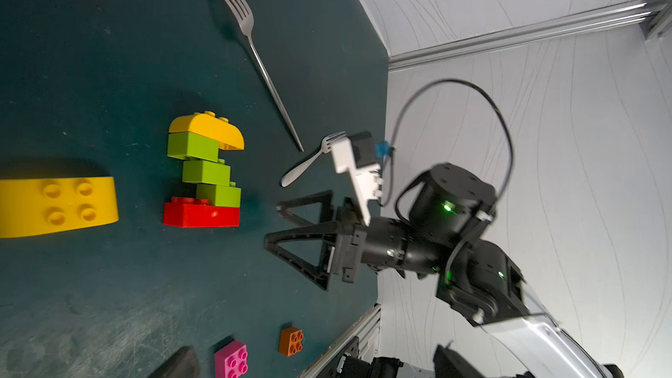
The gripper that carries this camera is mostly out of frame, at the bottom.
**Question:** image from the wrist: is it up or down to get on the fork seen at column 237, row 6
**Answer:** up

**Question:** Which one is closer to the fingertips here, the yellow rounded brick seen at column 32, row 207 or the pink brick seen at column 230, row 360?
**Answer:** yellow rounded brick

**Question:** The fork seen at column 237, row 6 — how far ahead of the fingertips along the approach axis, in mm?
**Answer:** 284

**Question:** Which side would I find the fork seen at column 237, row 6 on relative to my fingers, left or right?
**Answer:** left

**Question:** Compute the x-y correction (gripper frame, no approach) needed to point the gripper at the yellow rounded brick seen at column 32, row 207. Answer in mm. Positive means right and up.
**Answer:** [-171, 21]

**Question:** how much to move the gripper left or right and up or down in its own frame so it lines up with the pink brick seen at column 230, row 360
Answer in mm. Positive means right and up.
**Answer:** [-99, -183]

